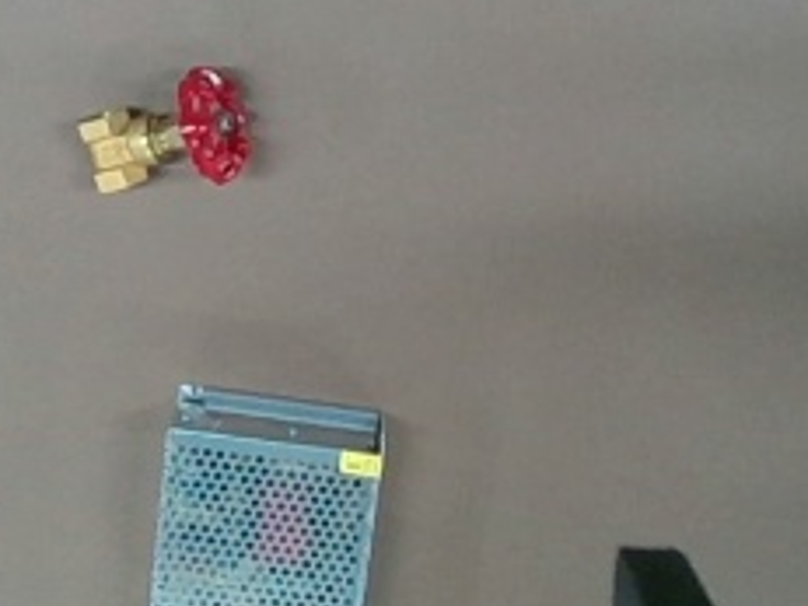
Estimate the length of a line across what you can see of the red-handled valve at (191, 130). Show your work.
Real span ≈ 7.5 cm
Opposite edges: (92, 162), (248, 113)
Apparent span = √((248 - 92)² + (162 - 113)²) = 164 px
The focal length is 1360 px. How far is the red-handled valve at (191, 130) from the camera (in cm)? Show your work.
Distance from the camera = focal length × real span / apparent span = 1360 × 7.5 / 164 = 62.2 cm
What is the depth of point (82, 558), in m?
0.671
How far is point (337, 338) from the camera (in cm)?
64.4
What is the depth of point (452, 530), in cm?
65.7
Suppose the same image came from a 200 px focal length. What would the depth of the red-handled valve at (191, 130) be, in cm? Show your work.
Distance from the camera = focal length × real span / apparent span = 200 × 7.5 / 164 = 9.1 cm
